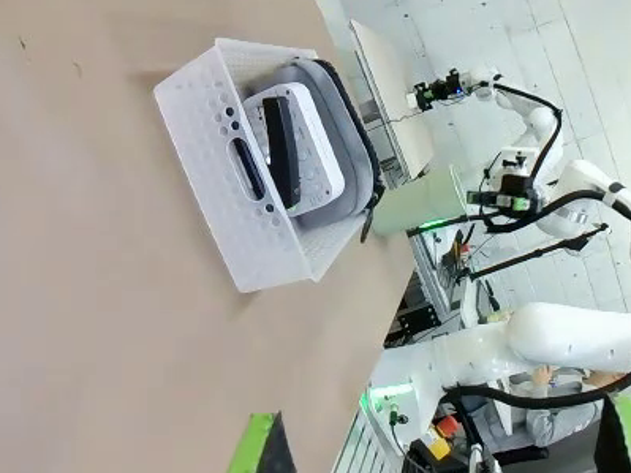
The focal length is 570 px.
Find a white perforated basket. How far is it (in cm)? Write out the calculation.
Pixel: (268, 252)
Opposite edges: (225, 40), (294, 280)
Span in pixels = √((294 − 225)² + (280 − 40)²) = 250 px
Real span ≈ 20.8 cm
Distance from the camera = focal length × real span / span in pixels = 570 × 20.8 / 250 = 47.4 cm
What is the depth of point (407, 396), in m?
1.04
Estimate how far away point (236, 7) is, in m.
0.67
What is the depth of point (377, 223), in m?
1.00
